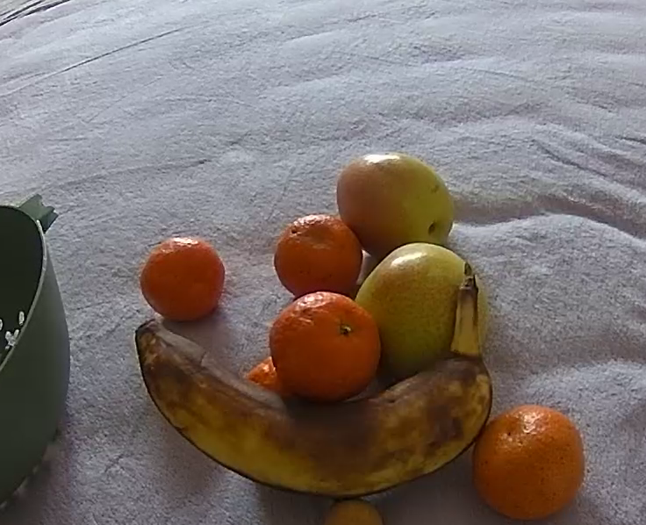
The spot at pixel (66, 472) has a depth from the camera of 11.9 inches.
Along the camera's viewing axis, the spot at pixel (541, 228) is 14.4 inches out.
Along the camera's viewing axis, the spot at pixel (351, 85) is 20.9 inches out.
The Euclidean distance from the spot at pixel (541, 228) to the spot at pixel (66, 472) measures 11.4 inches.
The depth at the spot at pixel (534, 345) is 12.1 inches.
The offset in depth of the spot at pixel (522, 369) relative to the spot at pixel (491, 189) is -3.9 inches.
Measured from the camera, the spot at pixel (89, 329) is 14.8 inches away.
